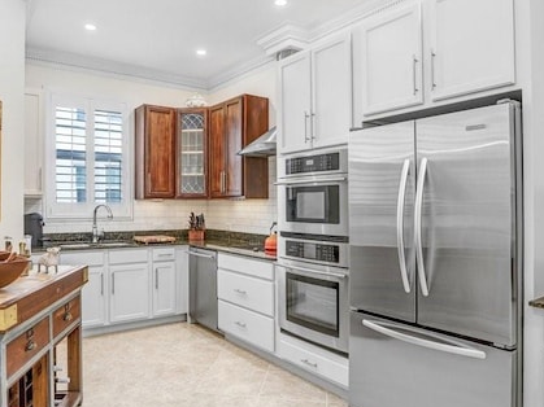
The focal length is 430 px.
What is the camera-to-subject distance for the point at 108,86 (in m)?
5.08

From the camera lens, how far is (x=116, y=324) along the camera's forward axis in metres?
4.54

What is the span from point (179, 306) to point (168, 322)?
22 cm

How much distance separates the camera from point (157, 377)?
134 inches

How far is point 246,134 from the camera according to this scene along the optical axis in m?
4.63

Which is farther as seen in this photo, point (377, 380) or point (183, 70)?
point (183, 70)

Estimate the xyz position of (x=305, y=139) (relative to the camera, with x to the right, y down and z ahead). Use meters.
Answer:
(0.26, -0.49, 3.33)

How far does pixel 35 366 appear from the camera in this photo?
2.40 meters

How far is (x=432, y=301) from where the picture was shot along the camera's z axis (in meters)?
2.31

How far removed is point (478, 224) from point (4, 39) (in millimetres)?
3088

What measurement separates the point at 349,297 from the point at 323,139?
115 cm

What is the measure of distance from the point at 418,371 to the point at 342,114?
1707mm

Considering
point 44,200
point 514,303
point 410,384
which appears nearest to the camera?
point 514,303

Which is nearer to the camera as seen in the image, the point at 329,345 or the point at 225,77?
the point at 329,345

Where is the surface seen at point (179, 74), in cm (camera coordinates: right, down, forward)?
(-118, -166, 552)

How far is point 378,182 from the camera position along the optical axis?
257cm

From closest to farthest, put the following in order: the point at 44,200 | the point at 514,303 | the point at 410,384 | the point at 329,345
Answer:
the point at 514,303 → the point at 410,384 → the point at 329,345 → the point at 44,200

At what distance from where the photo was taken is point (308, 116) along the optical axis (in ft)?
10.8

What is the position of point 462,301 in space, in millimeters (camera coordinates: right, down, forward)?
(951, 488, 2191)

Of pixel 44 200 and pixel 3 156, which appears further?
pixel 44 200

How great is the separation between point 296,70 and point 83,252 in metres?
2.77

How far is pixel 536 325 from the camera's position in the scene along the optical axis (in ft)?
6.64

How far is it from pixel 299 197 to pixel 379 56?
1.18 metres
